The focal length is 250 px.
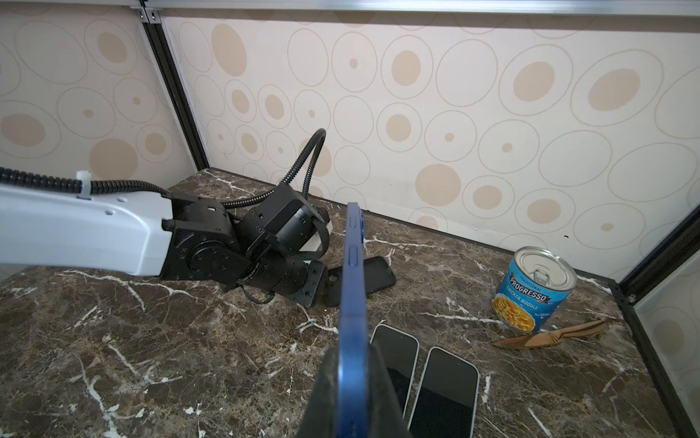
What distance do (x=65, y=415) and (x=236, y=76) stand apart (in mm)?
672

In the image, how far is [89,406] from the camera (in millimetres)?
341

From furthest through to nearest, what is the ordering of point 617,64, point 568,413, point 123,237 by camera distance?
point 617,64, point 568,413, point 123,237

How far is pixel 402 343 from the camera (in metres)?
0.398

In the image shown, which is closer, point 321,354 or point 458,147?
point 321,354

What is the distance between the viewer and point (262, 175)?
80.7 centimetres

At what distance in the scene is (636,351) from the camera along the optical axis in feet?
1.305

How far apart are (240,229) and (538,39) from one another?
0.513 meters

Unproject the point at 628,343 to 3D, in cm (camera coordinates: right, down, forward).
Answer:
(46.2, 19.3, 40.7)

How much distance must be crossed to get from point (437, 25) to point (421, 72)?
0.233 feet

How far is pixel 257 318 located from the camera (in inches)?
17.19

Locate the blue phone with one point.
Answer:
(354,267)

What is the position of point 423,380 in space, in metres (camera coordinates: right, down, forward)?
(0.106, 0.217, 0.360)

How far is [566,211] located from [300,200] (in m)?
0.544

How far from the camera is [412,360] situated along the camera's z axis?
37.9 cm

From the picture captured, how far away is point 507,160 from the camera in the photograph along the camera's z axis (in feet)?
1.647

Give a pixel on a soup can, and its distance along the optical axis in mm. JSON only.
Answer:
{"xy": [534, 289], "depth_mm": 368}

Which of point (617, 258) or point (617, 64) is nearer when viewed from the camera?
point (617, 64)

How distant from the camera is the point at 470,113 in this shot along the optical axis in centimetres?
48.5
